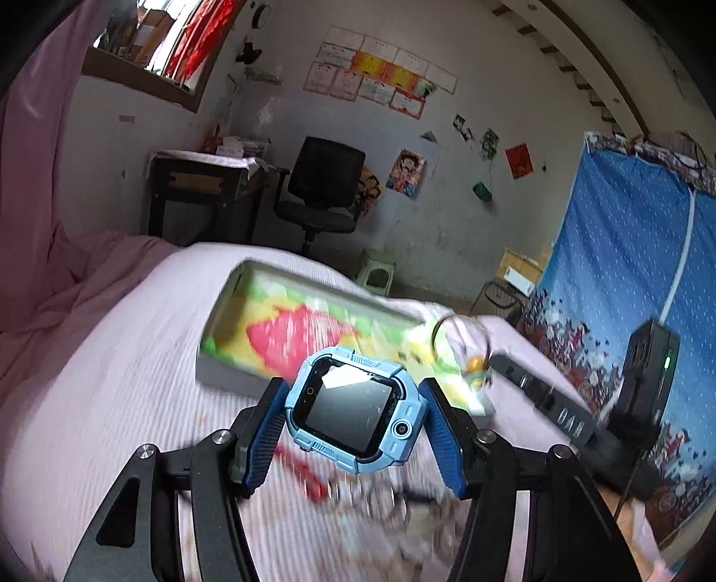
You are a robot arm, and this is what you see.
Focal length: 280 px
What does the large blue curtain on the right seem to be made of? Patterned fabric
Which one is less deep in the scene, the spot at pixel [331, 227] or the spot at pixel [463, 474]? spot at pixel [463, 474]
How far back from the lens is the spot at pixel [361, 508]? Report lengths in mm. 169
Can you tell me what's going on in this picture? A two-fingered black gripper holds a light blue watch above a bed with a pale pink cover and a colorful box on it, in a room with a desk, an office chair and papers on the wall.
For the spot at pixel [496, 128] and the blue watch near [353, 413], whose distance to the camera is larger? spot at pixel [496, 128]
